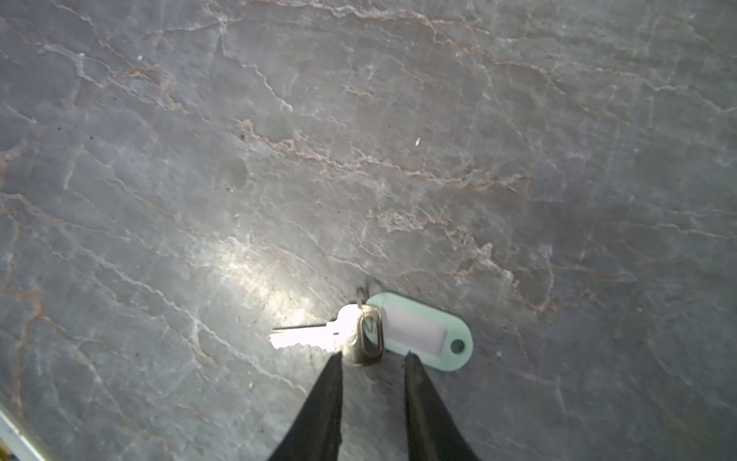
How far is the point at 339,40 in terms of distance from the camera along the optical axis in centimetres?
12.7

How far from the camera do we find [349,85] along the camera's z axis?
125 mm

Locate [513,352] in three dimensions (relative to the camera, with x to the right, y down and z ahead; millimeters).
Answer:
(60, 52, 110)

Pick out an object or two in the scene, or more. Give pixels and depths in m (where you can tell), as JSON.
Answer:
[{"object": "pale tag", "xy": [415, 332], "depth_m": 0.114}, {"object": "silver key", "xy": [303, 337], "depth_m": 0.117}, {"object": "small split ring", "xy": [361, 296]}]

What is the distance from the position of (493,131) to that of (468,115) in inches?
0.52

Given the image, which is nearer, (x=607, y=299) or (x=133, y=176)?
(x=607, y=299)

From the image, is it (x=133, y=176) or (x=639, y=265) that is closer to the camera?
(x=639, y=265)

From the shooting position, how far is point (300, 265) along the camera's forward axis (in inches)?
4.72

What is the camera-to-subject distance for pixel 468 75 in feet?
0.40

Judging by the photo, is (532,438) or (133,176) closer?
(532,438)

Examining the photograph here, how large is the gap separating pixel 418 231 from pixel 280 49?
108mm

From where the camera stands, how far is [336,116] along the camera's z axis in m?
0.12

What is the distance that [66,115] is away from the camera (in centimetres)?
13.6

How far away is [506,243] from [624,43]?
0.330 feet

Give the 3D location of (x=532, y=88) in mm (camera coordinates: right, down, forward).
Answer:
(73, -57, 118)

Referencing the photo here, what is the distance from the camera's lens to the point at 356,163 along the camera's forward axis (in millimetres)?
122

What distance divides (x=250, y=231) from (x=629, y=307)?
6.66 inches

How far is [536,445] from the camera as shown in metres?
0.11
